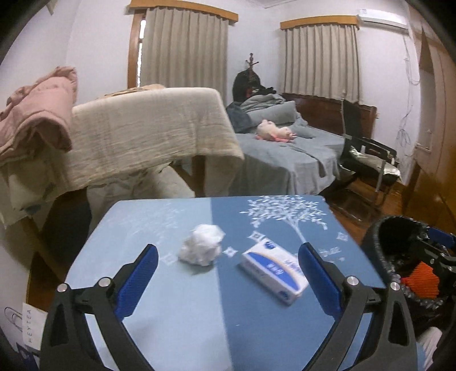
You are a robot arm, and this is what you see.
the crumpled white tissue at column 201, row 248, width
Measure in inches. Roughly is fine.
2 inches

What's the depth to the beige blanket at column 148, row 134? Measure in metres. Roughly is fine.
0.53 metres

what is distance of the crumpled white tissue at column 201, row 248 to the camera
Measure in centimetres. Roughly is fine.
23 centimetres

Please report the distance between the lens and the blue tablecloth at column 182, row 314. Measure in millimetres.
185 millimetres

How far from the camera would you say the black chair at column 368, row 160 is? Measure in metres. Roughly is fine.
1.01 metres

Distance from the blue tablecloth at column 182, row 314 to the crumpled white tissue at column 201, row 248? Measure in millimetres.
97 millimetres

